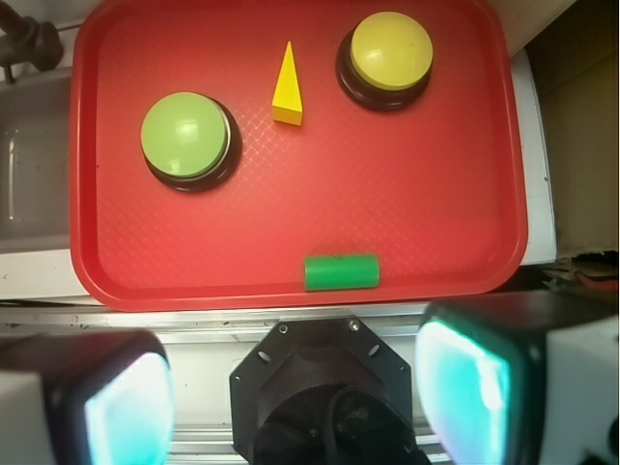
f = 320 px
Operator: I'm wondering how far the surface at x=545, y=158 is from the surface at x=92, y=239.
A. 0.444 meters
B. 0.223 meters
Robot: A
Operator: the depth at the surface at x=92, y=239?
A. 0.278 meters
B. 0.440 meters
Robot: A
Operator: Estimate the camera's range to the surface at x=121, y=178.
A. 0.284 meters
B. 0.032 meters
C. 0.066 meters
D. 0.137 meters
Robot: A
Operator: Where along the depth axis is the surface at x=436, y=118, counting from the camera?
A. 0.293 meters
B. 0.151 meters
Robot: A
